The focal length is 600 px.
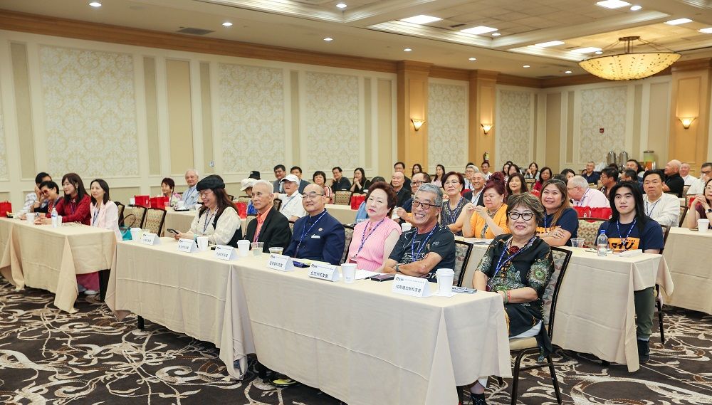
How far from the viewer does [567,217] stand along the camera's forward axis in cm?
443

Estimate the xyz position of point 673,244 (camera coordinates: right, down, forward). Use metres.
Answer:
(2.74, 0.36, 5.18)

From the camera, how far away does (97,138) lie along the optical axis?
32.8 ft

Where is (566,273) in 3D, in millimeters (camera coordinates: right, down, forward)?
(1435, 486, 4090)

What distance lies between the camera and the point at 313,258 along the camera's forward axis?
14.5 ft

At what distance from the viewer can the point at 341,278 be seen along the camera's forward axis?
3215mm

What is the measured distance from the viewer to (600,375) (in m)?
3.80

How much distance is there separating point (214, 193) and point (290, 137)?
7.46 m

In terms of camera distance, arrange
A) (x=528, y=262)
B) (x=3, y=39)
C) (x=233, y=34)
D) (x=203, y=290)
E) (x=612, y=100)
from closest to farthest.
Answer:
1. (x=528, y=262)
2. (x=203, y=290)
3. (x=3, y=39)
4. (x=233, y=34)
5. (x=612, y=100)

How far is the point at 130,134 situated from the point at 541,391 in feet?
28.8

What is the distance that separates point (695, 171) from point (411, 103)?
7.11 metres

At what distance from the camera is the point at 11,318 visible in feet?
17.7

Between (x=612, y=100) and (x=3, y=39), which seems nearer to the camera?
(x=3, y=39)

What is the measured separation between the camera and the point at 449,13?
394 inches

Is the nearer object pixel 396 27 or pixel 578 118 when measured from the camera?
pixel 396 27

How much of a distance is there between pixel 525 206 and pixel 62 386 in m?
3.01

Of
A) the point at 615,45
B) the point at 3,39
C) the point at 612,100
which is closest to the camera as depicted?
the point at 3,39

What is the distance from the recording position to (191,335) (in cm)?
422

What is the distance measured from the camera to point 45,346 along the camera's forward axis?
454cm

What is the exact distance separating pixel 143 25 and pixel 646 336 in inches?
350

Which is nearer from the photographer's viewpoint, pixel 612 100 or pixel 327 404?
pixel 327 404

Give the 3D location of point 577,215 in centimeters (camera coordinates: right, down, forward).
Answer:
(163, 9, 442)

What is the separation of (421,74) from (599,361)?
11183mm
